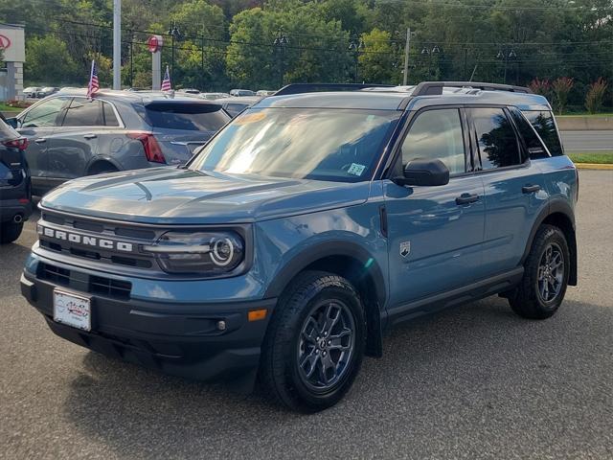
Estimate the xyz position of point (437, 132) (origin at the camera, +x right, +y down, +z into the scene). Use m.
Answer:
(0.91, -0.67, 5.07)

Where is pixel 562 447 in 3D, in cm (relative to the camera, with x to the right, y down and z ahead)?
(133, 112, 378)

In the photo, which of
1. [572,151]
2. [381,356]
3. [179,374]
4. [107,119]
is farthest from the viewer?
[572,151]

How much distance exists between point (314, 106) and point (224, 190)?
133 centimetres

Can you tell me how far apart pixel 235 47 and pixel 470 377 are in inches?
2968

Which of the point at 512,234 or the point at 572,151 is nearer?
the point at 512,234

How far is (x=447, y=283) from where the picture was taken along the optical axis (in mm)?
4961

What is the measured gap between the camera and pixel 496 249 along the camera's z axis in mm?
5410

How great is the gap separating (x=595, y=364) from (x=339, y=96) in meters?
2.59

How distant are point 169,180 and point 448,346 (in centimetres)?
239

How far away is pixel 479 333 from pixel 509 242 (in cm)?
77

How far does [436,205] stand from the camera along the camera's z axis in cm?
477

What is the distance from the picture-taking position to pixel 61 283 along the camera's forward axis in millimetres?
4039

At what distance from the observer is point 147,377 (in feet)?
14.9

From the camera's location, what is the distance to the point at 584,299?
268 inches

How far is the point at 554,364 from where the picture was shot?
5.03m

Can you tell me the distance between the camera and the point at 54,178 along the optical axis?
10.2 m

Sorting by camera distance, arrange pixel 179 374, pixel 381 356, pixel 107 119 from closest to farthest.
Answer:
pixel 179 374 → pixel 381 356 → pixel 107 119

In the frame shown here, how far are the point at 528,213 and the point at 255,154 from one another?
224 cm

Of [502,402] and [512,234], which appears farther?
[512,234]

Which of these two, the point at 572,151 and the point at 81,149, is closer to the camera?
the point at 81,149

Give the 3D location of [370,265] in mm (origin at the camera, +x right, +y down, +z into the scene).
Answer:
(374, 211, 4293)

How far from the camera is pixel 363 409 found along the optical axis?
164 inches
